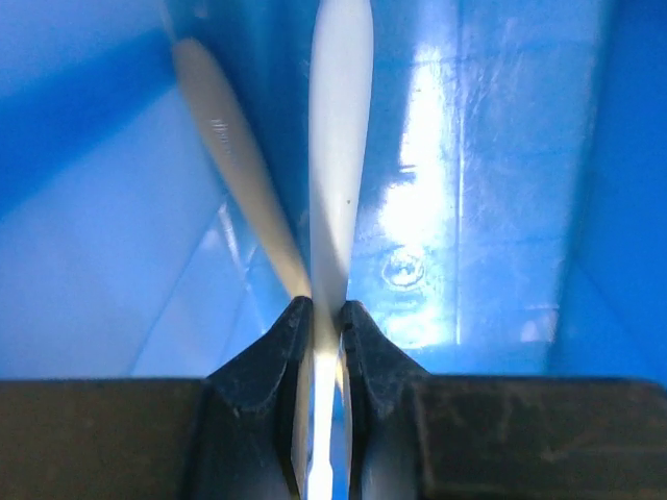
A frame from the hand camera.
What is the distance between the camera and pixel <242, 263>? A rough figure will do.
18cm

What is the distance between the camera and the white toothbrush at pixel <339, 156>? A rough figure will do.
12cm

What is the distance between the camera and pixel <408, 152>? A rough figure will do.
15cm

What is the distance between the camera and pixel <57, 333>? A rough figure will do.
9cm

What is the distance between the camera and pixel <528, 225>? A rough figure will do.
17cm

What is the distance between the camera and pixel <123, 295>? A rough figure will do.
11cm

